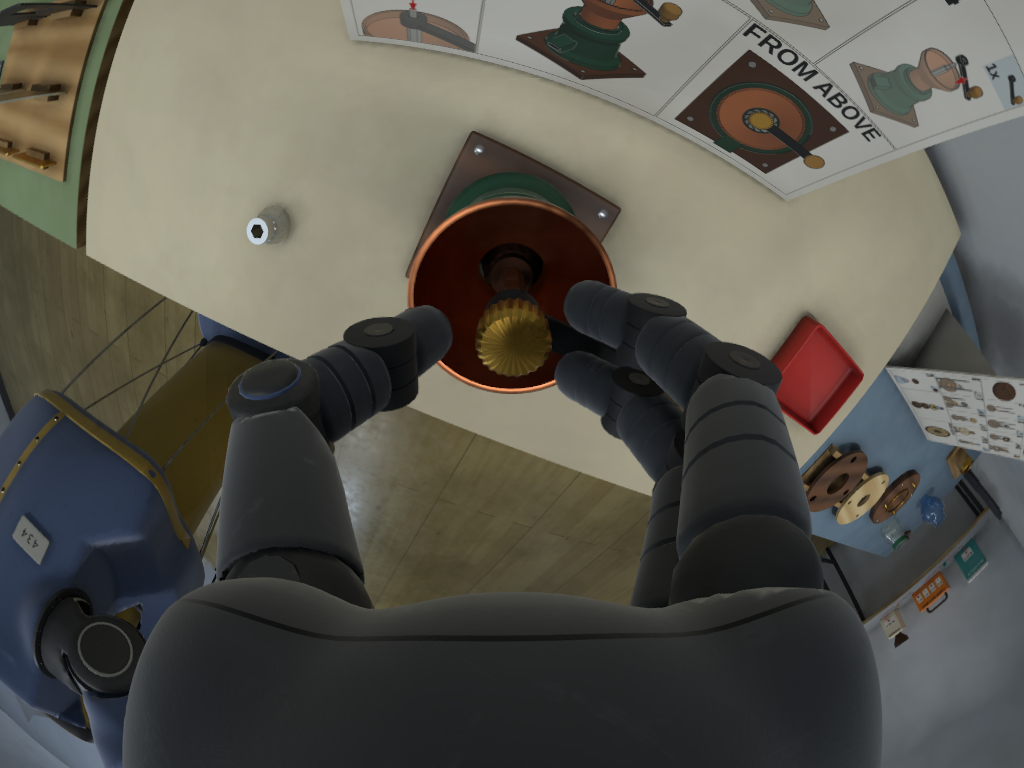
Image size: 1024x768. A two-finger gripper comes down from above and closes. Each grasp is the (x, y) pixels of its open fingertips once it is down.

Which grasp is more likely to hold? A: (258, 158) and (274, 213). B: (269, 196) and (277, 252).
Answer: B

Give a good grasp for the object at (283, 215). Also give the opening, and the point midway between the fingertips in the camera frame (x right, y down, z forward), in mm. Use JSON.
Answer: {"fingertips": [[266, 196], [283, 251]], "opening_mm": 57, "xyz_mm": [-220, -148, 294]}

